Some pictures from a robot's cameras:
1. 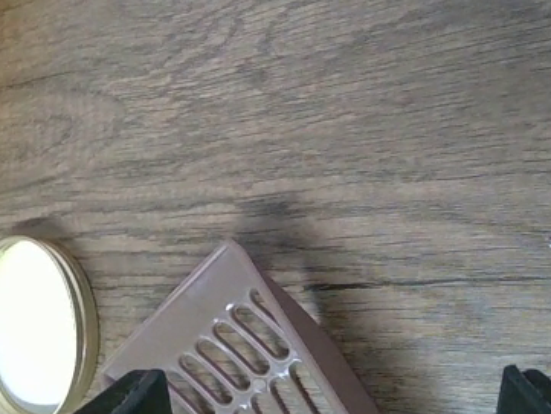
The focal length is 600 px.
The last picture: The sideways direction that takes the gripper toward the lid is left.
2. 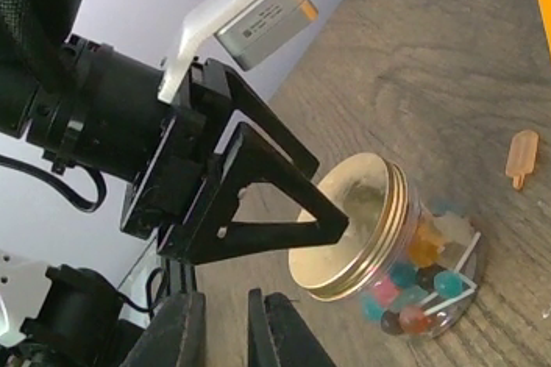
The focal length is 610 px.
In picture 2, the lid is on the right.
